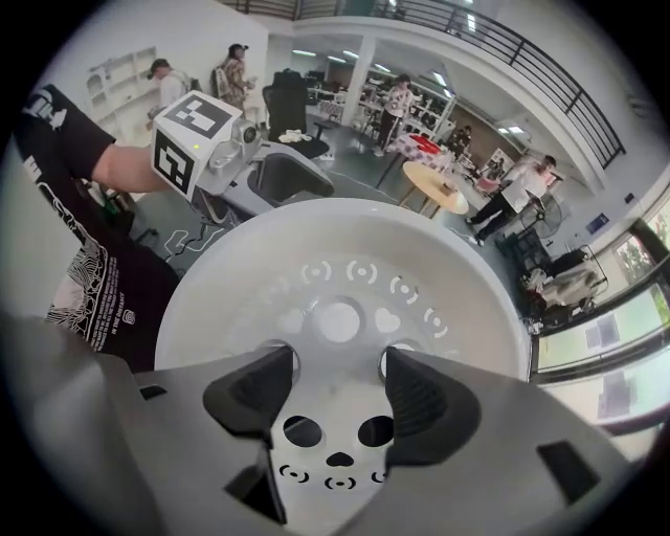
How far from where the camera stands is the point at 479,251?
239.6cm

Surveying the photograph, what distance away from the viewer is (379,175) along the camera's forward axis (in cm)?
275.5

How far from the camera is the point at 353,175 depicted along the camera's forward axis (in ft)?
8.23

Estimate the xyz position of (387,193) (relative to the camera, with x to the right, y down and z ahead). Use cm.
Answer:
(87.8, -137.9, 248.2)

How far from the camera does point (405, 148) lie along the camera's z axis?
171.3 centimetres

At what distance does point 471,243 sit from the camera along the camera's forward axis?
96.36 inches

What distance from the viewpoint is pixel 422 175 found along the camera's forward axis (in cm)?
118.5

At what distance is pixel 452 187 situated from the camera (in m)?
1.06

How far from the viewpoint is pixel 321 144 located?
169.9 cm

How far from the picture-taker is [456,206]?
105.7cm
